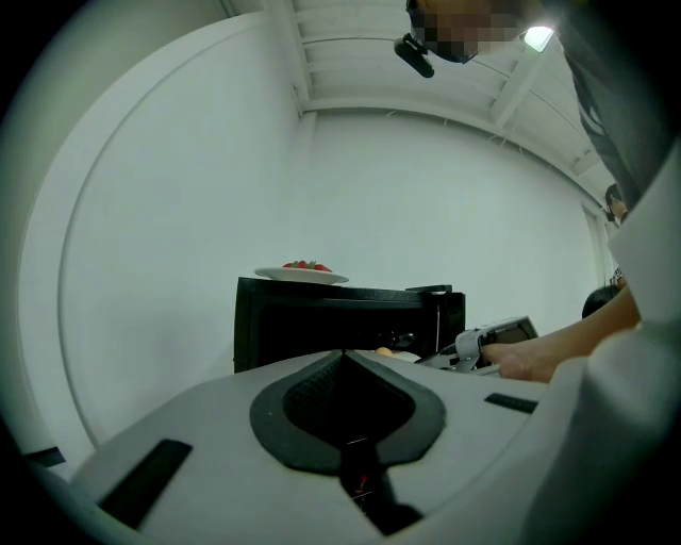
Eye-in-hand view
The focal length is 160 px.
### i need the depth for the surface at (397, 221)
Roughly 39.6 in.

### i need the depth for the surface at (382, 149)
Roughly 41.8 in.

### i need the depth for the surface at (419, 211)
Roughly 39.6 in.

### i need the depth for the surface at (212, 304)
Roughly 20.1 in.

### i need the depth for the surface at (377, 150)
Roughly 41.8 in.

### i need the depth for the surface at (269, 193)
Roughly 33.8 in.

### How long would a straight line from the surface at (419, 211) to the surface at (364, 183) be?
Roughly 16.9 in.

